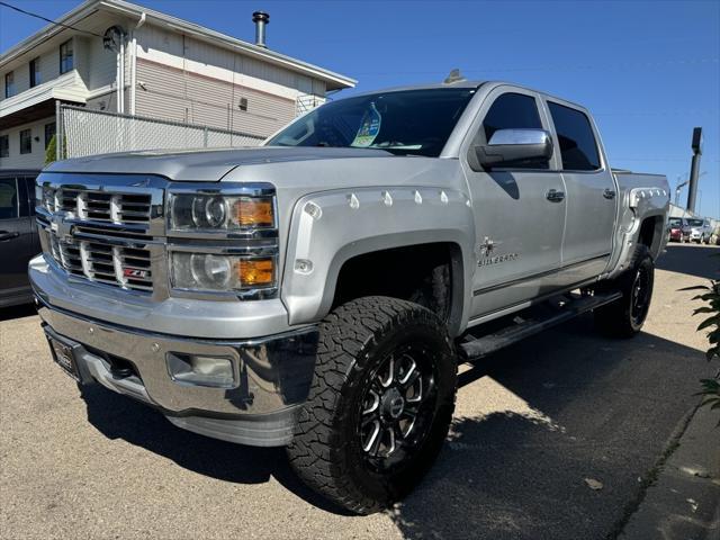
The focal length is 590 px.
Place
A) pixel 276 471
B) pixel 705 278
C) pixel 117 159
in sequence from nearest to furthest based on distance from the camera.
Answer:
pixel 117 159
pixel 276 471
pixel 705 278

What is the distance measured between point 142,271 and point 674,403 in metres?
3.62

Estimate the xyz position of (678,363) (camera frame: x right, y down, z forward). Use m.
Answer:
(2.74, 0.81, 5.05)

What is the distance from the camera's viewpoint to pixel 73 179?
8.41ft

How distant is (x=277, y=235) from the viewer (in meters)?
2.10

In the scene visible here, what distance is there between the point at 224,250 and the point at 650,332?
5532mm

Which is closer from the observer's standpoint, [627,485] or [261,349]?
[261,349]

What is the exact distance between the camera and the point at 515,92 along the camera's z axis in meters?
3.79

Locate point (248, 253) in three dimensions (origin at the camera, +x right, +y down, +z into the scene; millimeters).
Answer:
(-391, -57, 2055)

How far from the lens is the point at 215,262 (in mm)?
2092

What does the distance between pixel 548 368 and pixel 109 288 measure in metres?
3.58

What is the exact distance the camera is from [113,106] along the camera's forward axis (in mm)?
17953

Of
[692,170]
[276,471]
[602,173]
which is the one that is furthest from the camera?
[692,170]

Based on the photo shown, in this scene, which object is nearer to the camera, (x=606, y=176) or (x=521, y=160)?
(x=521, y=160)

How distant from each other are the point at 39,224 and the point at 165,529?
1.68 meters

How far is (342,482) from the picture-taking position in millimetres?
2336

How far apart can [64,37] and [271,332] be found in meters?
21.0

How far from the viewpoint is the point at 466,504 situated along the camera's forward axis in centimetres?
270

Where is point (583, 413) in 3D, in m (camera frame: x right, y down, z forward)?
(1.46, 0.94, 3.84)

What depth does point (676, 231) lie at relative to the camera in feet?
115

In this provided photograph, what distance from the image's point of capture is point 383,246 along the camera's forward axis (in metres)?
2.47

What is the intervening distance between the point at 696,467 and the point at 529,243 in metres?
1.48

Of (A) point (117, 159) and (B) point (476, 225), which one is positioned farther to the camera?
(B) point (476, 225)
